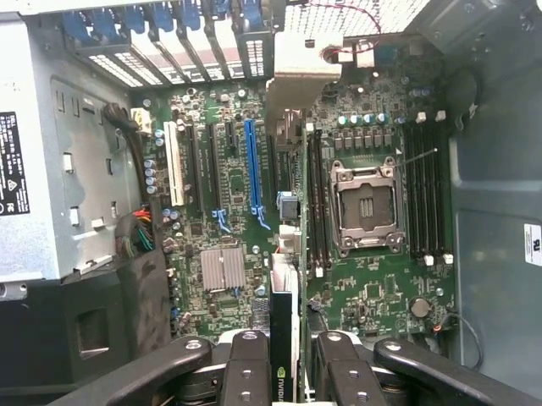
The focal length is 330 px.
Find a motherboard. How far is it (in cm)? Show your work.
Location: (226, 181)
Edges: (162, 216), (449, 181)
Span in pixels = √((449 − 162)² + (216 − 181)²) = 289 px
Real span ≈ 30.5 cm
Depth = focal length × real span ÷ span in pixels = 330 × 30.5 ÷ 289 = 34.8 cm
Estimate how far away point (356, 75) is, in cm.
34.4
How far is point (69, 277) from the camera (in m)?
0.220
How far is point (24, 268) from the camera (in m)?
0.212
